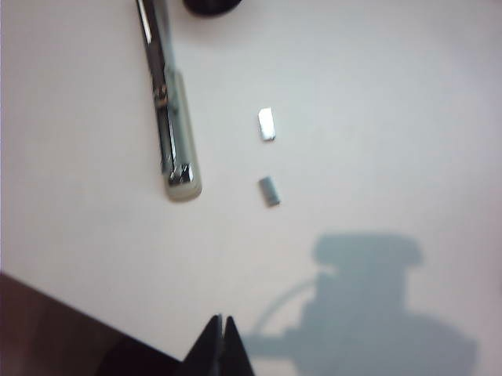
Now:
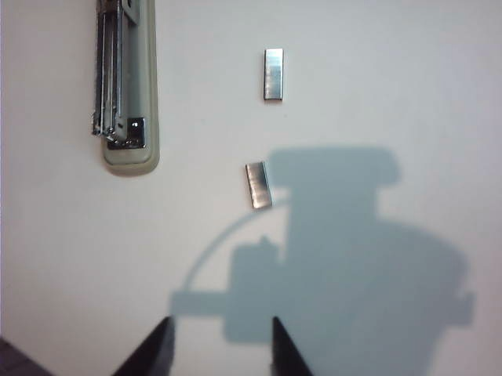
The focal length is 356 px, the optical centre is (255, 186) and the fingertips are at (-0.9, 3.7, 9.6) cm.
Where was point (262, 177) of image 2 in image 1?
[270, 186]
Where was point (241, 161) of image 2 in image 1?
[254, 179]
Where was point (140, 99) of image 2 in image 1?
[186, 153]
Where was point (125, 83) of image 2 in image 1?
[176, 145]
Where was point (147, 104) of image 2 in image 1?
[190, 156]
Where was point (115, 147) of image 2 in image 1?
[173, 184]
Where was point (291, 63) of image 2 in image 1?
[277, 115]
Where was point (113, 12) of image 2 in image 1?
[164, 107]
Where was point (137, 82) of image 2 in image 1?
[183, 144]
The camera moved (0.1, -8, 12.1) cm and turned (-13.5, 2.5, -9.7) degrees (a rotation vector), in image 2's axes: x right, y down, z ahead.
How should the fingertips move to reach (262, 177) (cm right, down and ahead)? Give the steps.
Match in image 1: (270, 186)
Lens distortion: small
Without the rotation = (270, 186) rotated by (13.5, -2.5, 9.7) degrees = (262, 102)
Disparity in y = 102 - 177 = -75 px
Pixels from centre = 102 - 186 = -84 px
Depth = (focal length * move down - pixels from centre * move ahead) / disparity = (356 * (-8) - (-84) * 12.1) / (-75) = (-2848 - (-1016.4)) / (-75) = -1831.6 / (-75) = 24.4 cm
Right of the camera = (x - centre x) * depth / focal length = (262 - 255) * 24.4 / 356 = 0.5 cm
Down from the camera = (y - centre y) * depth / focal length = (177 - 186) * 24.4 / 356 = -0.6 cm
Offset = (right, down, depth) - fingertips = (0.5, -0.6, 24.4) - (-0.9, 3.7, 9.6) = (1.4, -4.3, 14.8) cm
Between the fingers? no
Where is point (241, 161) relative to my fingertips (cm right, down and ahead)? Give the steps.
Match in image 1: (254, 179)
Lens distortion: small
Without the rotation = (254, 179) rotated by (13.5, -2.5, 9.7) degrees = (247, 92)
Disparity in y = 92 - 161 = -69 px
Pixels from centre = 92 - 186 = -94 px
Depth = (focal length * move down - pixels from centre * move ahead) / disparity = (356 * (-8) - (-94) * 12.1) / (-69) = (-2848 - (-1137.4)) / (-69) = -1710.6 / (-69) = 24.8 cm
Right of the camera = (x - centre x) * depth / focal length = (241 - 255) * 24.8 / 356 = -1.0 cm
Down from the camera = (y - centre y) * depth / focal length = (161 - 186) * 24.8 / 356 = -1.7 cm
Offset = (right, down, depth) - fingertips = (-1.0, -1.7, 24.8) - (-0.9, 3.7, 9.6) = (-0.1, -5.4, 15.2) cm
Between the fingers? no
